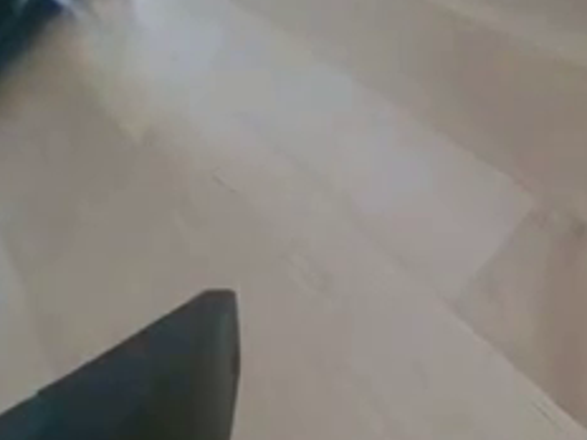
<question>Estimate the camera's range to the point at (74, 59). No need to be exact. Say it as you would aloud.</question>
<answer>Five hundred eighty-seven millimetres.</answer>
<question>In terms of depth, which comes first from the camera: the point at (51, 1) or the point at (18, 433)?</question>
<answer>The point at (18, 433).</answer>
<question>How long would a straight line from the point at (568, 259) to the point at (18, 433) be? No need to be exact. Say it as you would aloud.</question>
<answer>Two hundred eight millimetres.</answer>
<question>what is distance between the point at (74, 59) and the point at (236, 3)
No need to be exact. Say it as you would aloud.</question>
<answer>One hundred fifty-nine millimetres.</answer>
